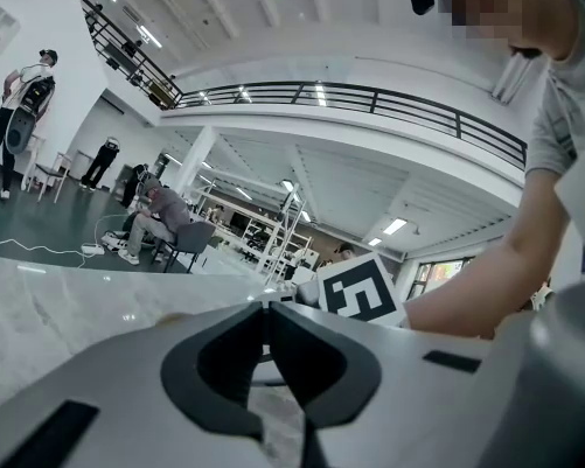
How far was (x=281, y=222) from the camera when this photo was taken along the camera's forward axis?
84.71 inches

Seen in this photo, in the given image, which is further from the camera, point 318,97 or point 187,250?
point 318,97

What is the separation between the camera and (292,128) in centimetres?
217.1

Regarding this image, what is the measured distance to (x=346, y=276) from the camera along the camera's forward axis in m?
0.158

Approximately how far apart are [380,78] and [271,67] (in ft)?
13.677

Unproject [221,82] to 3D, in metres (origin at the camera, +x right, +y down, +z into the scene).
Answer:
(-2.810, -6.367, 5.392)

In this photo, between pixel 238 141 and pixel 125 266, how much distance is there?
11.310 feet

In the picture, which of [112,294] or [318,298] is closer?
[318,298]

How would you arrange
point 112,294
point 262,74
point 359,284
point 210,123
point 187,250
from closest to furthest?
point 359,284
point 112,294
point 187,250
point 210,123
point 262,74

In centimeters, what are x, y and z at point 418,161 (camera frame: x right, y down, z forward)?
(144.8, -77.0, 171.2)

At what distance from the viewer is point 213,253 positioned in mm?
2771

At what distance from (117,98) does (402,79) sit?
6.525 m

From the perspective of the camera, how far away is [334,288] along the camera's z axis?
0.515 ft

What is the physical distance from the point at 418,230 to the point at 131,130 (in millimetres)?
7662

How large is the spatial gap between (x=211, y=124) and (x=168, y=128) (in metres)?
1.959

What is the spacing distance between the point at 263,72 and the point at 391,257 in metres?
7.732

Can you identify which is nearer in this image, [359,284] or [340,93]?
[359,284]

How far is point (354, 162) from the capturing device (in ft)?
9.131

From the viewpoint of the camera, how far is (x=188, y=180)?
267.8 centimetres

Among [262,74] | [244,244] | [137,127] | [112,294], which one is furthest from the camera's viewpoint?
[262,74]

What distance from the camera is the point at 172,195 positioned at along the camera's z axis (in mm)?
1688

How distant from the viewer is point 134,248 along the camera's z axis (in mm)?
1499

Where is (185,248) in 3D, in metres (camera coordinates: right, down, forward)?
(-1.148, 0.173, 1.687)
